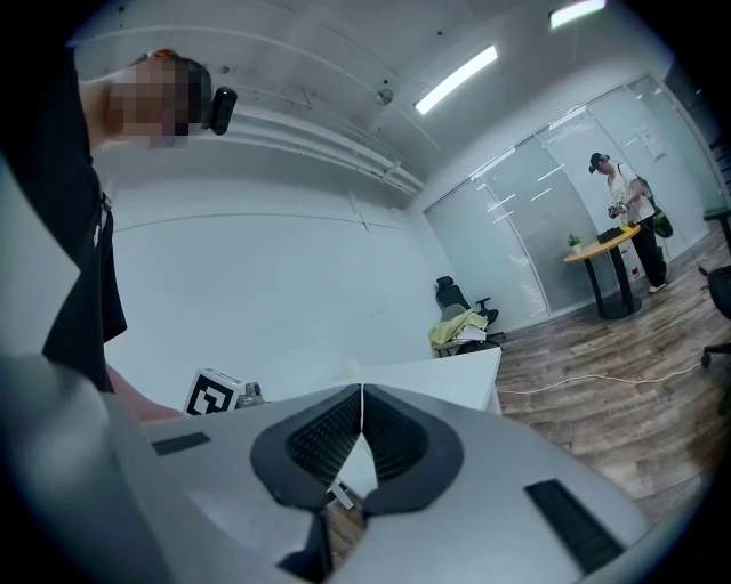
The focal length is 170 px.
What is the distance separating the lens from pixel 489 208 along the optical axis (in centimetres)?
187.0

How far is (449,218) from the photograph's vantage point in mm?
2281

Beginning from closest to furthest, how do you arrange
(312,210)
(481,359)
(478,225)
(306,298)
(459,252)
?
1. (481,359)
2. (306,298)
3. (312,210)
4. (478,225)
5. (459,252)

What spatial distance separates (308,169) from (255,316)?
1.759 m

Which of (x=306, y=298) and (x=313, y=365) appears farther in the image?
(x=306, y=298)

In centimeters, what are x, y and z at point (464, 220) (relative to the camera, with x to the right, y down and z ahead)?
(138.7, -103.7, 214.3)

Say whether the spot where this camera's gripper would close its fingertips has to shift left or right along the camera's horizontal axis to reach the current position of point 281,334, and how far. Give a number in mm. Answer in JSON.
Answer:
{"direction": "left", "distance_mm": 511}

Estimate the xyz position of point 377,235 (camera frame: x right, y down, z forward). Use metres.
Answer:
(0.134, -0.686, 1.961)

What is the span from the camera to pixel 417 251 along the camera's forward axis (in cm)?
241.1

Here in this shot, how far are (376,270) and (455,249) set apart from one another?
1.412m

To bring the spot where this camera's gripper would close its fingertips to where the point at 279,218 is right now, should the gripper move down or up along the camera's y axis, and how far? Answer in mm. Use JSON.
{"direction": "up", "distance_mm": 668}

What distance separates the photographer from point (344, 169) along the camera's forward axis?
2.137m

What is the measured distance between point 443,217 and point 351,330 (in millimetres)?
2182

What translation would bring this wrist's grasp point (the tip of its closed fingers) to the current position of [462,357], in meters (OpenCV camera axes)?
(0.380, 0.195, 0.493)

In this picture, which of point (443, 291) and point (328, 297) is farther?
point (443, 291)

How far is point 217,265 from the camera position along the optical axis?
0.871 m

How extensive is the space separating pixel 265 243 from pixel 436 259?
2.296m

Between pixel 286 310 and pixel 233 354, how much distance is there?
40.8cm

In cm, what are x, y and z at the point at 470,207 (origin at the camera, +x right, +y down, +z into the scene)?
(144.3, -121.1, 204.1)

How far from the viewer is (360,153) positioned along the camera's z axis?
150.9 cm

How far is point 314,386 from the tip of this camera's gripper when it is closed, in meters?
1.067

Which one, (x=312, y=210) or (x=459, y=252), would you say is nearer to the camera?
(x=312, y=210)

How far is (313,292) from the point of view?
121.6cm

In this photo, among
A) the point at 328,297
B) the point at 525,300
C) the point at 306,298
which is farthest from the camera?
the point at 525,300

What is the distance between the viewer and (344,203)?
1823mm

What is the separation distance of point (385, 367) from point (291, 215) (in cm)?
138.5

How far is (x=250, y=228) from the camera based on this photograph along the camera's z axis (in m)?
1.079
